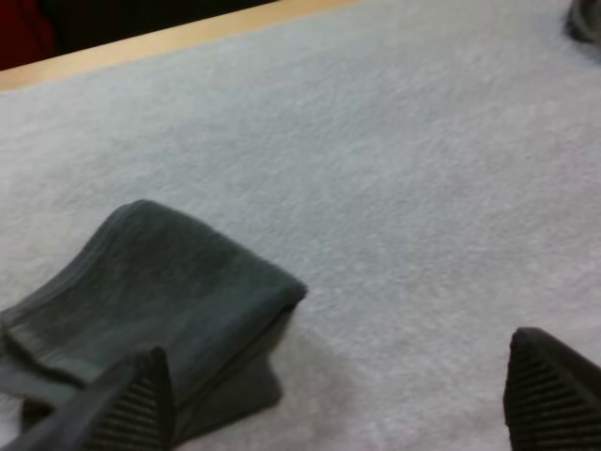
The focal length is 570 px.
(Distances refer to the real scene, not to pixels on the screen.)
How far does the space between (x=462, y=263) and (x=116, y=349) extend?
0.235 m

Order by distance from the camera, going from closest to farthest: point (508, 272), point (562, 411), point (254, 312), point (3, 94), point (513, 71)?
point (562, 411)
point (254, 312)
point (508, 272)
point (513, 71)
point (3, 94)

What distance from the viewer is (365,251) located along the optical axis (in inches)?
16.59

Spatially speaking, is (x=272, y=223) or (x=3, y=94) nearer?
(x=272, y=223)

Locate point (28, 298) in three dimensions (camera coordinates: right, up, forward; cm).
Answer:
(-16.9, -3.7, 34.4)

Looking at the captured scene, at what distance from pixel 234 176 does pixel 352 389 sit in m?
0.226

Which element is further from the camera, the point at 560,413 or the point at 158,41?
the point at 158,41

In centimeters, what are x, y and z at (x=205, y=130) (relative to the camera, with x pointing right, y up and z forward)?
(-10.1, 10.0, 54.4)

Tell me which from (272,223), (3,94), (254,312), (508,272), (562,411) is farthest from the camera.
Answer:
(3,94)

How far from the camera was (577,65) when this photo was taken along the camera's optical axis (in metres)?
0.550

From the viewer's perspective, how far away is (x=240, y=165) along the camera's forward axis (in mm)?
504

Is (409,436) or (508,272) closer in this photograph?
(409,436)

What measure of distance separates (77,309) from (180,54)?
0.394 metres

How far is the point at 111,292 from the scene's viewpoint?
335 mm

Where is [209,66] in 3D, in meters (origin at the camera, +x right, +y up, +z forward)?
(-0.110, 0.183, 0.619)

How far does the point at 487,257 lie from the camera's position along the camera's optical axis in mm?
406

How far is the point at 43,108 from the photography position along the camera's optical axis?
1.957ft

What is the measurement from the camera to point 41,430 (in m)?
0.072

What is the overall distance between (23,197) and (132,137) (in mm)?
111

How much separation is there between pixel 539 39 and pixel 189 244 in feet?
1.415

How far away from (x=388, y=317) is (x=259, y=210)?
0.474ft

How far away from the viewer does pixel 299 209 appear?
459 mm

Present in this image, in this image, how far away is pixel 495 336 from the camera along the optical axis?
0.363m
